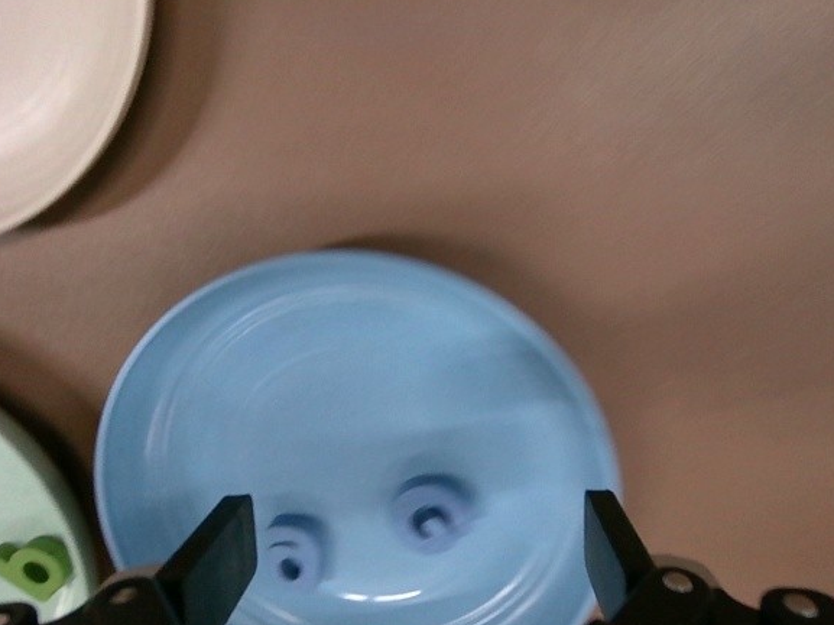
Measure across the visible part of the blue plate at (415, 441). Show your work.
True size: about 18.9 cm
Opposite edges: (97, 445), (610, 445)
Size in the image = 610 - 97 = 513 px
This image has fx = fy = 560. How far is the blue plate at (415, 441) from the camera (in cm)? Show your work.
Distance = focal length * true size / size in the image = 560 * 18.9 / 513 = 20.6 cm
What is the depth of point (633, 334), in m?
0.213
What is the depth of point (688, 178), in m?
0.199
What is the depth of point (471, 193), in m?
0.204
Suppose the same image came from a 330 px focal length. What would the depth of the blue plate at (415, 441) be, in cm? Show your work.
Distance = focal length * true size / size in the image = 330 * 18.9 / 513 = 12.2 cm
